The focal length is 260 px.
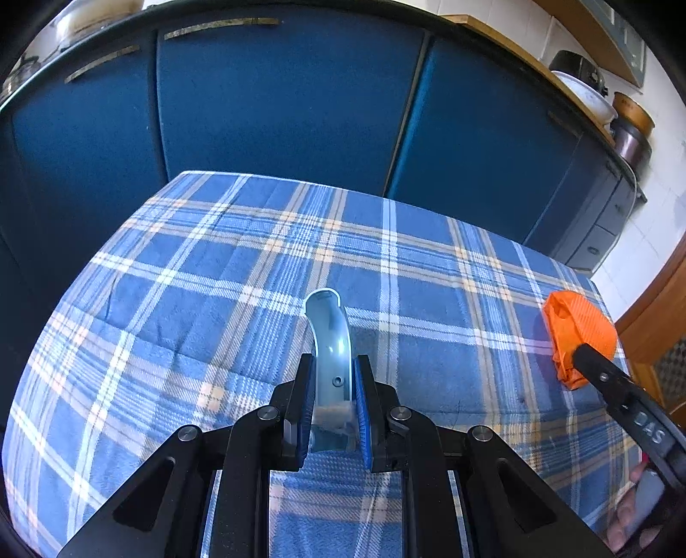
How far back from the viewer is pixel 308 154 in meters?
0.37

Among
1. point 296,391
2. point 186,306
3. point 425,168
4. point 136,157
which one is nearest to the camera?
point 296,391

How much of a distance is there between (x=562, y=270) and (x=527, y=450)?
0.24 meters

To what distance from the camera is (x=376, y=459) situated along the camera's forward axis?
0.209ft

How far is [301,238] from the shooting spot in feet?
0.64

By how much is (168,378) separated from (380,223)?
19.7cm

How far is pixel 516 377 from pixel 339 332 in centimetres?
12.6

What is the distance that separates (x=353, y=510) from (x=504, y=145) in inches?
22.37

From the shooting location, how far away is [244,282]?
161 millimetres

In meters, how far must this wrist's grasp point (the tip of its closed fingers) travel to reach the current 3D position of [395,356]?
0.04

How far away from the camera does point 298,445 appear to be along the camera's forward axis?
7.0cm

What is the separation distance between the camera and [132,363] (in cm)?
11.3

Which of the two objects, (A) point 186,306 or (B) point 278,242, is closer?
(A) point 186,306

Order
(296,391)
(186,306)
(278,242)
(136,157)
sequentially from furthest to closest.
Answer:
1. (136,157)
2. (278,242)
3. (186,306)
4. (296,391)

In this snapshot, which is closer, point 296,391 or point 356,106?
point 296,391

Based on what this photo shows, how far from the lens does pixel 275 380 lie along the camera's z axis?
4.89 inches

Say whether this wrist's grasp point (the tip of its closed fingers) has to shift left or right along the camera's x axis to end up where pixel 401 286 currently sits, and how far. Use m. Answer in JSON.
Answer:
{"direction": "right", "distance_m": 0.044}

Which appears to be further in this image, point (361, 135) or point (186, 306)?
point (361, 135)

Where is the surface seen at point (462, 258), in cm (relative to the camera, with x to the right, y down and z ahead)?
(10.8, -3.0, 20.9)

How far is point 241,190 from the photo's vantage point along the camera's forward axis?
0.23 metres

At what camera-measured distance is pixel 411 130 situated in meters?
0.35

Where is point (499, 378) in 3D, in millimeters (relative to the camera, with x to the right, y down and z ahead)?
(103, 54, 139)

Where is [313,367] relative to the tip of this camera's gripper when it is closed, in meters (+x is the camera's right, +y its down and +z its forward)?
(-0.010, -0.002, -0.019)

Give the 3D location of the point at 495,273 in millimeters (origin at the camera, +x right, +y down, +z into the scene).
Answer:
(141, -18, 205)

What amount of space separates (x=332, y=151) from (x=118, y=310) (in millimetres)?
360

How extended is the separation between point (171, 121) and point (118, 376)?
0.36 m

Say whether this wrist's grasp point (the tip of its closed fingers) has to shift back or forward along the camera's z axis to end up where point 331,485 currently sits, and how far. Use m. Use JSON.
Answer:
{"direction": "back", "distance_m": 0.035}
